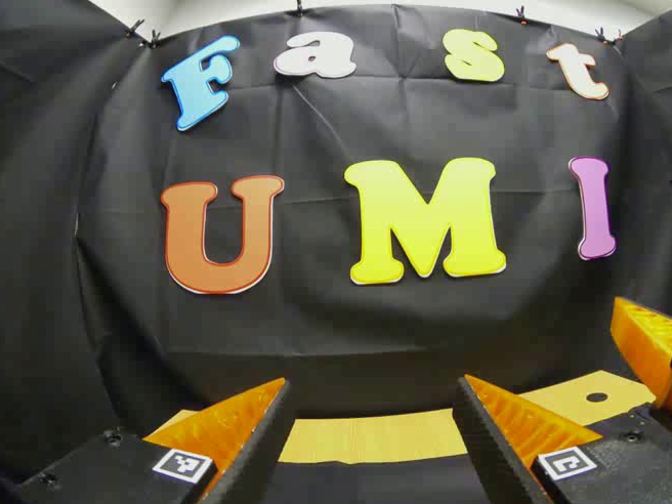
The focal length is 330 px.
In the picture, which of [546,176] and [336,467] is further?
[546,176]

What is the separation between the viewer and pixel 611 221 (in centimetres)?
65.2

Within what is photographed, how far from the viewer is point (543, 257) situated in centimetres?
66.7

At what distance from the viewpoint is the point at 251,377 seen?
0.70 meters

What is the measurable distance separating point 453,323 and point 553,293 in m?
0.27

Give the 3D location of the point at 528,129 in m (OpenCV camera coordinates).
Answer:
(0.484, -0.365, 0.685)

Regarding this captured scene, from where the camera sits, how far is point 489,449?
0.270 feet

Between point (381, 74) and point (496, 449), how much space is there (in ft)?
2.87

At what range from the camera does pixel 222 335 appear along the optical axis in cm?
71.0

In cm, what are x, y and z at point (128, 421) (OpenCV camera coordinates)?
(-61.5, 53.5, 67.6)

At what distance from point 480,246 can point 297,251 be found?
16.07 inches

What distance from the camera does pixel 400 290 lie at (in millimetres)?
685

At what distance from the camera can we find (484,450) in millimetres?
87

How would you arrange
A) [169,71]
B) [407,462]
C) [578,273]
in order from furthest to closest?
1. [169,71]
2. [578,273]
3. [407,462]

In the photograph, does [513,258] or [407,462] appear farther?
[513,258]

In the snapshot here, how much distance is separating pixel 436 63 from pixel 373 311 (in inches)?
28.98

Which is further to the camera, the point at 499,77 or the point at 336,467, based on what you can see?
the point at 499,77

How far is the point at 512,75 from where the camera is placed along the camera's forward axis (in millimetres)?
686

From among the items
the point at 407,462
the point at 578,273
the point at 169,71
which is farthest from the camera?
the point at 169,71

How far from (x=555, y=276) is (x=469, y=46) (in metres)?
0.74

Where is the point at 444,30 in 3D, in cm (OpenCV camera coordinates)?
(28.2, -72.9, 70.0)

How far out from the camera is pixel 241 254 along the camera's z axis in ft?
2.36

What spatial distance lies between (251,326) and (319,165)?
17.28 inches
